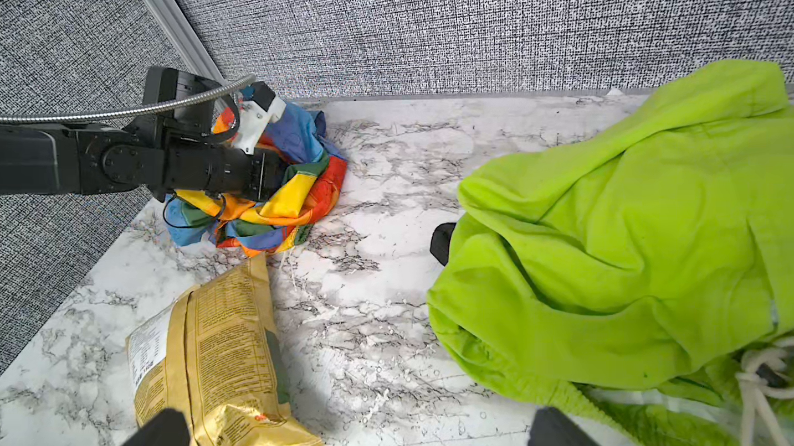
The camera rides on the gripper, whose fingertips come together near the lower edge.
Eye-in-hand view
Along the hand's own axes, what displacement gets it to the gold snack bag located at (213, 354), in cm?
left by 15, then down by 20, then forward by 22
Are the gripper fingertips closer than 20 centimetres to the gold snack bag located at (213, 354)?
No.
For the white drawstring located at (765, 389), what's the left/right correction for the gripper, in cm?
right by 23
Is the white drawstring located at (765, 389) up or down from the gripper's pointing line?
down
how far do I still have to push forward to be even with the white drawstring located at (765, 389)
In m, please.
0.08
